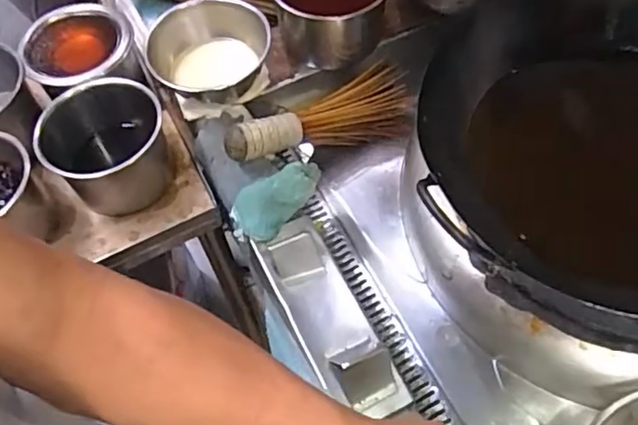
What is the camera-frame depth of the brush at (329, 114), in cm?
80.1
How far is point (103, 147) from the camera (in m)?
0.715
